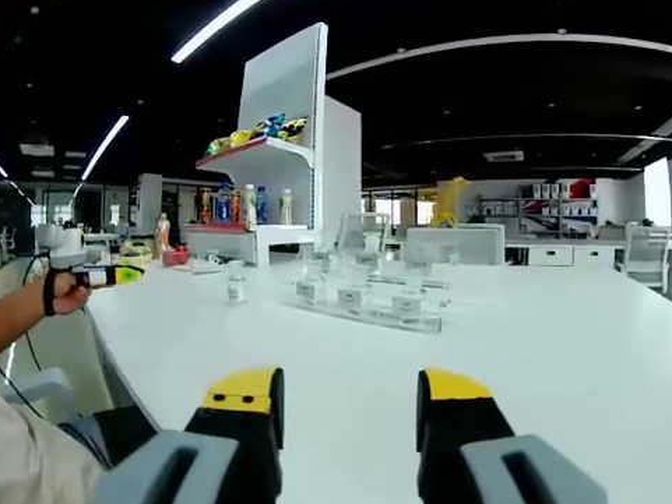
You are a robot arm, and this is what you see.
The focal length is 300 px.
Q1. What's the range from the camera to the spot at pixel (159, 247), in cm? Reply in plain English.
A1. I'd estimate 130.5 centimetres.

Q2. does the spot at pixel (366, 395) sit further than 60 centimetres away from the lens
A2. no

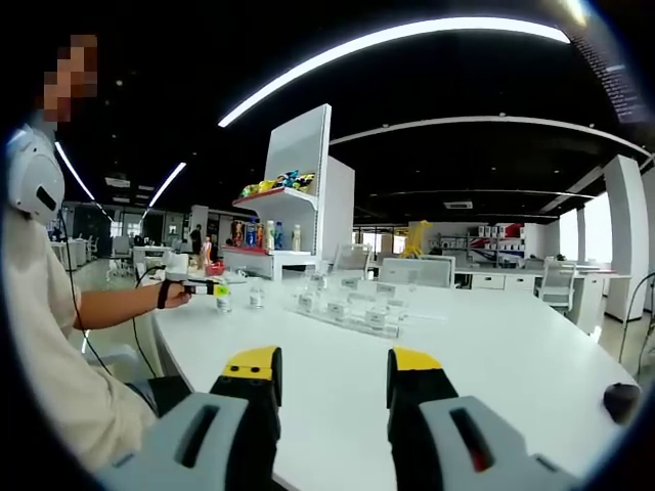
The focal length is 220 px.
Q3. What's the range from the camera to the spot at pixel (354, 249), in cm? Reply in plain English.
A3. I'd estimate 236.9 centimetres.

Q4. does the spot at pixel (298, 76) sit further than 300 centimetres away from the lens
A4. no

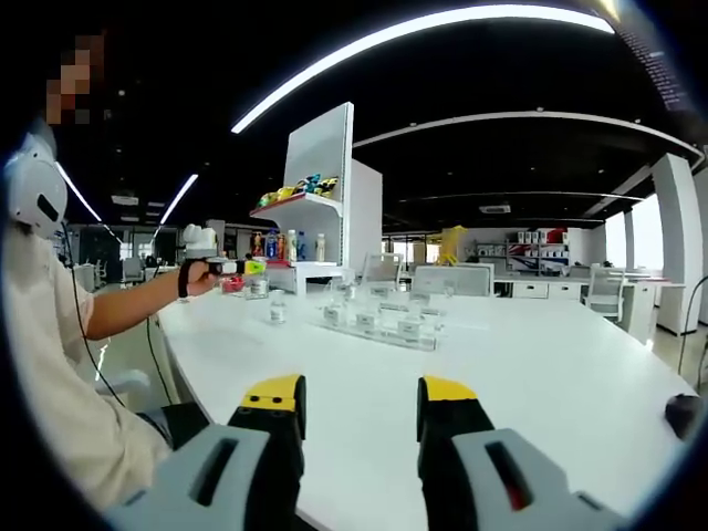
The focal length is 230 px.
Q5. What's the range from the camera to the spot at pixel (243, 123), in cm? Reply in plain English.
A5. I'd estimate 212.0 centimetres.

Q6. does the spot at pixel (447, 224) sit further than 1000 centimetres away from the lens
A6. no

